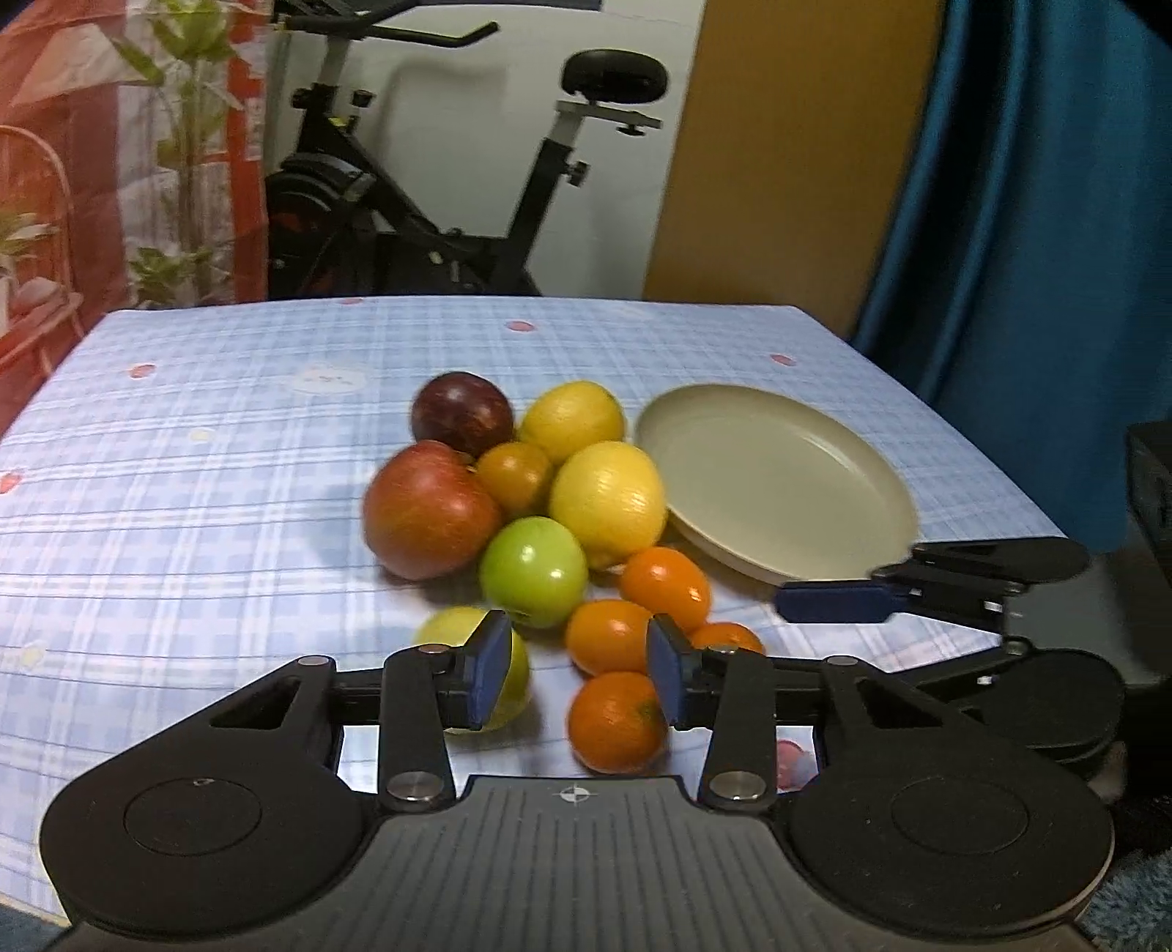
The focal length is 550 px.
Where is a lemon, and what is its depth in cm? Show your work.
Location: (608, 491)
Edges: (580, 450), (636, 552)
Span in the image = √((636 − 580)² + (552 − 450)²) = 116 px
Real span ≈ 5.5 cm
Depth = focal length × real span / span in the image = 550 × 5.5 / 116 = 26.1 cm
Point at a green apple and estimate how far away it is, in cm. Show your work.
Location: (535, 573)
Edges: (493, 538), (578, 604)
Span in the image = √((578 − 493)² + (604 − 538)²) = 108 px
Real span ≈ 4.4 cm
Depth = focal length × real span / span in the image = 550 × 4.4 / 108 = 22.4 cm
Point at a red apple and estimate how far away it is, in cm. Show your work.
Location: (429, 517)
Edges: (385, 464), (463, 566)
Span in the image = √((463 − 385)² + (566 − 464)²) = 128 px
Real span ≈ 5.6 cm
Depth = focal length × real span / span in the image = 550 × 5.6 / 128 = 24.1 cm
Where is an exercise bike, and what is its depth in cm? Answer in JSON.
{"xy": [343, 226], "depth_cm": 105.9}
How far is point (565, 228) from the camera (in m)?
1.315
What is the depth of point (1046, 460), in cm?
43.7
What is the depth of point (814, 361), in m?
0.554
